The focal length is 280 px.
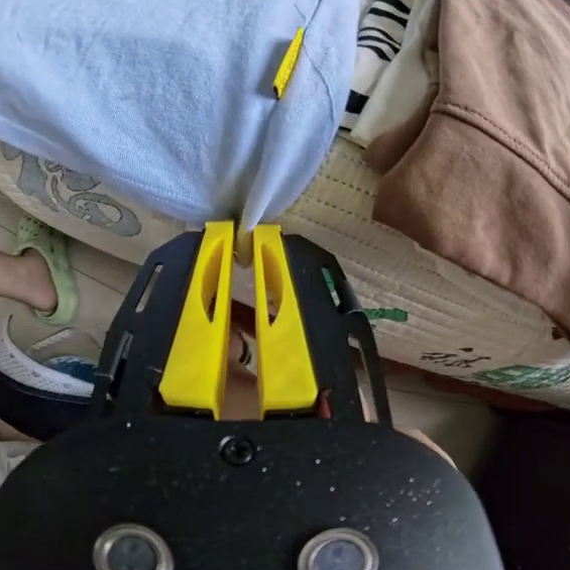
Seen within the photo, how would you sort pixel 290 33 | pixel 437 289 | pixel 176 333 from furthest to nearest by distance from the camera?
pixel 437 289 > pixel 290 33 > pixel 176 333

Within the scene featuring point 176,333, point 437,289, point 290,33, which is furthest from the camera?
point 437,289

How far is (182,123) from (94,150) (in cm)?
4.9

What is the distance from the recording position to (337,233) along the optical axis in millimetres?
143

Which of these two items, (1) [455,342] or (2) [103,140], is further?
(1) [455,342]

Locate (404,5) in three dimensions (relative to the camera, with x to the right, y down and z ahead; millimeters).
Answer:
(100, -198, 137)

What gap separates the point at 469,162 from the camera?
0.10 m

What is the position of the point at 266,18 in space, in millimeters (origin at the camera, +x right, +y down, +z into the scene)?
(-4, -131, 102)

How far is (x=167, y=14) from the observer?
96 millimetres

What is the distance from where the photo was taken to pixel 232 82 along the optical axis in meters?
0.10

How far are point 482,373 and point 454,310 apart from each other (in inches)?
4.82

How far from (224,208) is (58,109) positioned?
10.8 cm

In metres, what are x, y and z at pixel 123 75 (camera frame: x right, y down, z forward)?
(-0.078, -0.101, 0.100)

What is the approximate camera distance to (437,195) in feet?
0.35

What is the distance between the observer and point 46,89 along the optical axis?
0.307ft

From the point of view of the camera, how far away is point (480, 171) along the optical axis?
3.92 inches

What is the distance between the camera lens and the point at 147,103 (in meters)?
0.10

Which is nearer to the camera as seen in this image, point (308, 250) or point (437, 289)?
point (308, 250)

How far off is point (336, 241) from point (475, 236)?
0.07 meters

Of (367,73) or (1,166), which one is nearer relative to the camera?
(367,73)

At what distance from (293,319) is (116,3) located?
0.20m

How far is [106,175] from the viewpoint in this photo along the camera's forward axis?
12.1 cm

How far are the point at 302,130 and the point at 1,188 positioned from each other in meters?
0.30
